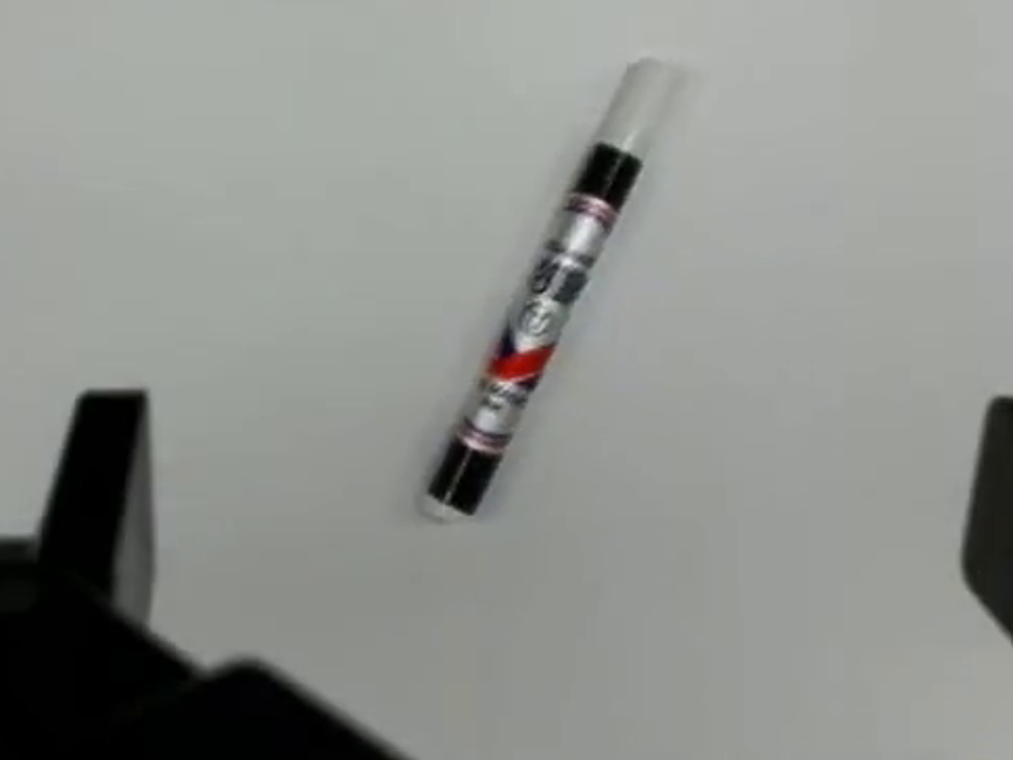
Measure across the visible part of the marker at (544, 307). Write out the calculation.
Real span ~ 14.9 cm
Opposite edges: (442, 518), (662, 63)
Apparent span = sqrt((662 - 442)**2 + (518 - 63)**2) = 505 px
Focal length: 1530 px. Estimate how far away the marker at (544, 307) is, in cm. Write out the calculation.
Distance = focal length * real span / apparent span = 1530 * 14.9 / 505 = 45.1 cm
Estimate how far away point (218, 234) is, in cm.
46.4
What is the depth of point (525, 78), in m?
0.460
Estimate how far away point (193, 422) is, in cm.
46.7
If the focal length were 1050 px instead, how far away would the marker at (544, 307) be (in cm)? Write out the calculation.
Distance = focal length * real span / apparent span = 1050 * 14.9 / 505 = 31.0 cm
